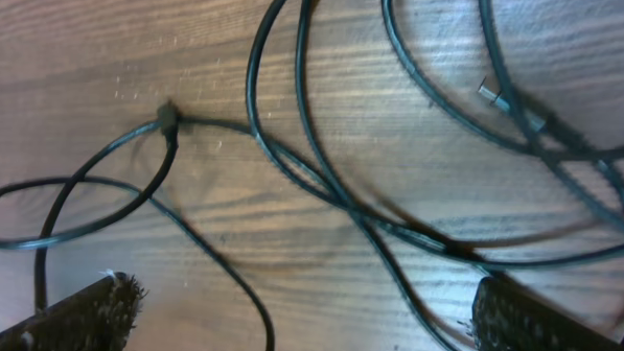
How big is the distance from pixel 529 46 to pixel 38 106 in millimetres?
366

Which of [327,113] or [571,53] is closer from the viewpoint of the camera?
[571,53]

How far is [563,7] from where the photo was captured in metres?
0.126

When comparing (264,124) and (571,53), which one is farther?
(264,124)

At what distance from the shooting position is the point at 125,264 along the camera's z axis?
11.82 inches

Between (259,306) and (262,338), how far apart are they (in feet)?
0.090

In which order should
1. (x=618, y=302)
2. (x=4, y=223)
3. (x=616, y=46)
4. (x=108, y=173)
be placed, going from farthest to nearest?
(x=4, y=223), (x=108, y=173), (x=618, y=302), (x=616, y=46)

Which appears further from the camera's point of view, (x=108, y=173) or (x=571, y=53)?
(x=108, y=173)

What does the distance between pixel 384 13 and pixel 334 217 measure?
4.27 inches

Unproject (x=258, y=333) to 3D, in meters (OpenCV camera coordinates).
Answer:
(-0.039, 0.115, 0.248)

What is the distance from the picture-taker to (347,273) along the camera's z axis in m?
0.201

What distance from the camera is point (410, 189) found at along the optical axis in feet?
0.560

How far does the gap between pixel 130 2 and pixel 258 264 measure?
7.59 inches

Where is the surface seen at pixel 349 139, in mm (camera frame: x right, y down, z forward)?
(20, -19, 178)

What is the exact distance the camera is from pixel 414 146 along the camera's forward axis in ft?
0.539

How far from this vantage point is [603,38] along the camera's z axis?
12.4 cm

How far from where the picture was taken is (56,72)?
0.271 m

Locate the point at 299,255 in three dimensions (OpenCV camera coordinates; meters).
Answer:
(-0.008, 0.050, 0.213)

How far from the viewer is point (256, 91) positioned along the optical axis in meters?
0.194

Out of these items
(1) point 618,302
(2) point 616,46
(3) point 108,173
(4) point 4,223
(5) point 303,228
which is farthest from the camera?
(4) point 4,223

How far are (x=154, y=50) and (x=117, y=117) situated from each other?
2.62 inches

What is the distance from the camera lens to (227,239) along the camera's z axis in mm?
236

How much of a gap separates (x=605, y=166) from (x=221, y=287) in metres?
0.236
